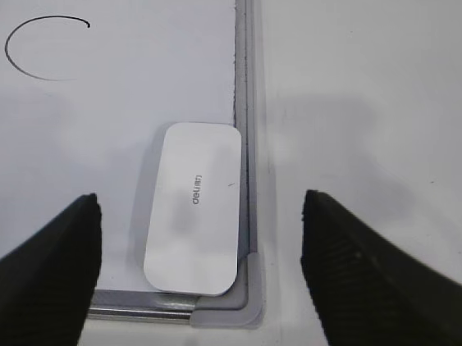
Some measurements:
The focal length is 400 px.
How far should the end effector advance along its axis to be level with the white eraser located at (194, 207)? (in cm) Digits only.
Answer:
13.4
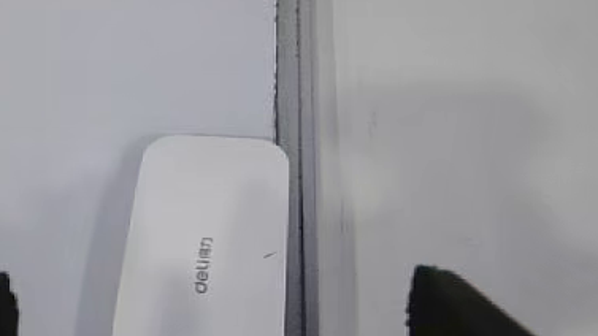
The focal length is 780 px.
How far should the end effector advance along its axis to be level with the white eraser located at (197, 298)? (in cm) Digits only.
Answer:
13.4
